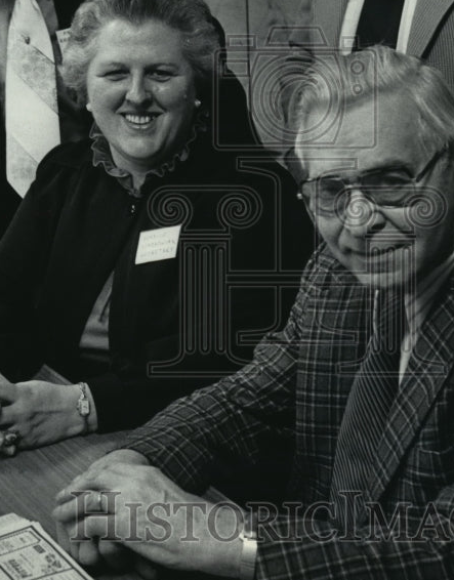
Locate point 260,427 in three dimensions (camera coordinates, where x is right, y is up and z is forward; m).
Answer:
(0.05, -0.22, 1.70)

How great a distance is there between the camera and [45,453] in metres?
1.68

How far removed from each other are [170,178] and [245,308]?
0.25 m

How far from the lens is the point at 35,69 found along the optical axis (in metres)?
1.74

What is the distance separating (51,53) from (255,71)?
351 millimetres

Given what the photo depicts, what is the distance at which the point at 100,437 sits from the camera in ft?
5.62

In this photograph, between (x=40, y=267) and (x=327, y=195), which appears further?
(x=40, y=267)

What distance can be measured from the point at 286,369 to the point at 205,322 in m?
0.16

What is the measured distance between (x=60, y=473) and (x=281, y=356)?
0.40 m

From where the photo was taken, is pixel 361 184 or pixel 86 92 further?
pixel 86 92

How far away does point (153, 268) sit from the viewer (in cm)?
176

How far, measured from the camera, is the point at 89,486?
59.8 inches

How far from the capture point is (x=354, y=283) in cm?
160

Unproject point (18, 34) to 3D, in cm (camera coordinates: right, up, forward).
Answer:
(-35, 43, 173)

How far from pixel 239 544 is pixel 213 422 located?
1.01 ft

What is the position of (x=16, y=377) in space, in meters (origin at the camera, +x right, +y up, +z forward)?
(-0.36, -0.15, 1.80)

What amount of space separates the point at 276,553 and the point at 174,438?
1.00 ft

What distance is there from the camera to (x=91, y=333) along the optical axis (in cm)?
182

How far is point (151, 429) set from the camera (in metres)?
1.64

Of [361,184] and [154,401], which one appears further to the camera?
[154,401]

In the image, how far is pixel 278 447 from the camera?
1712mm
